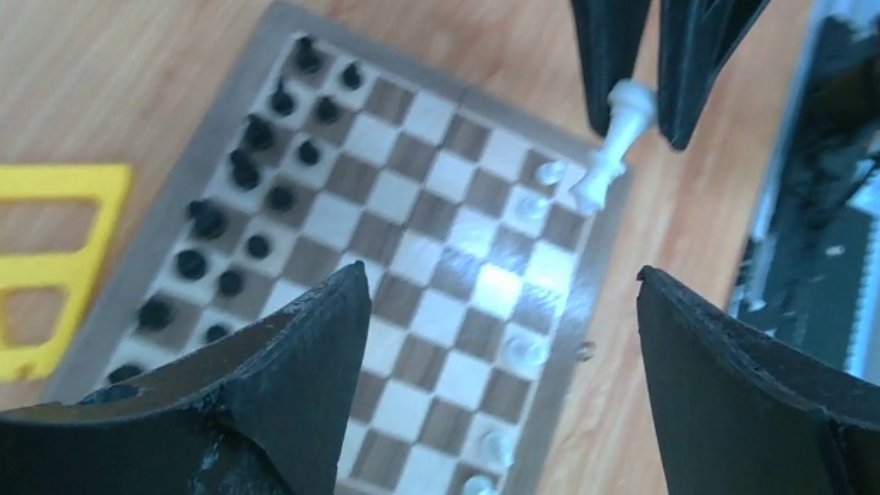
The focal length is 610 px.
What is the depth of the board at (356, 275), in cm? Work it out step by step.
True size: about 28.5 cm
Endpoints: (159, 197), (575, 363)
Size in pixels = sqrt((575 - 159)^2 + (363 - 197)^2) = 448 px
Distance from the camera = focal length * true size / size in pixels = 610 * 28.5 / 448 = 38.8 cm
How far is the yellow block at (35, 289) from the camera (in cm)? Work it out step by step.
True size: about 12.3 cm
Endpoints: (35, 165), (35, 377)
Size in pixels = 377 - 165 = 212 px
Distance from the camera = focal length * true size / size in pixels = 610 * 12.3 / 212 = 35.4 cm
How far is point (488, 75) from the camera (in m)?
0.477
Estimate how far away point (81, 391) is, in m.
0.331
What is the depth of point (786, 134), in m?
0.549
